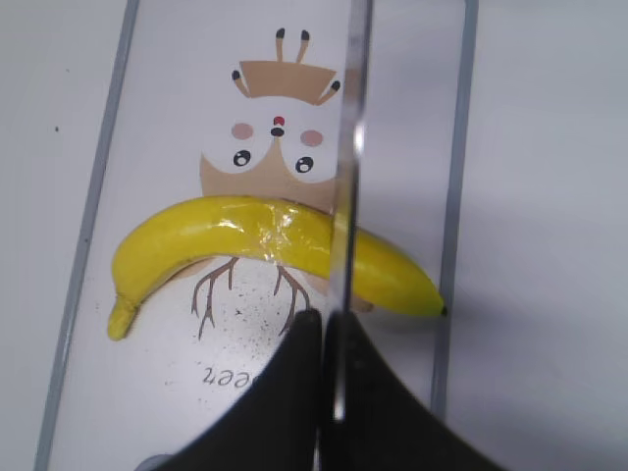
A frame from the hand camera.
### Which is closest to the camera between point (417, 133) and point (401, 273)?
point (401, 273)

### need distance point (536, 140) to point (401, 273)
approximately 12.2 centimeters

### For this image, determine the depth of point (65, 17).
approximately 31.8 centimeters

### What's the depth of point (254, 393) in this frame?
approximately 8.2 centimeters

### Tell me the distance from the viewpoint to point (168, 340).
approximately 28.0 centimeters

